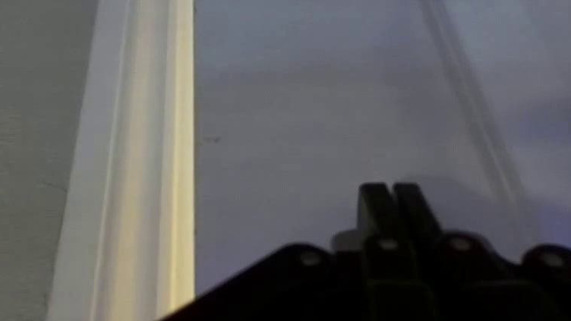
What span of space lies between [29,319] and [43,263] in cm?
2.7

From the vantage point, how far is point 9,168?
0.296 m

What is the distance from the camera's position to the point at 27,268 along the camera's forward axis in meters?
0.259

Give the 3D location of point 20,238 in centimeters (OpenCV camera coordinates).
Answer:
(-12.8, 3.8, 26.9)

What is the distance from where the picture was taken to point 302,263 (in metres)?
0.116

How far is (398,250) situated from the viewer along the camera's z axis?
124 millimetres

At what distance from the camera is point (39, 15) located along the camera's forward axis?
37.5 centimetres

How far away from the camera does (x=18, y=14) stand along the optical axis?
377 mm

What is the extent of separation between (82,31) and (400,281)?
0.317 meters

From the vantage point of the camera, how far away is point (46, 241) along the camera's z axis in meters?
0.267

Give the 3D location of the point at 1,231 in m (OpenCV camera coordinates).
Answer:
(-0.139, 0.035, 0.272)

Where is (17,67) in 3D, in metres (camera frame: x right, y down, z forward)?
(-0.164, -0.057, 0.345)

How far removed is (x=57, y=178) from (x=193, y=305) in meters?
0.213

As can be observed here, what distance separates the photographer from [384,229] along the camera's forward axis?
0.447 ft

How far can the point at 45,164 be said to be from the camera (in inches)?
11.67
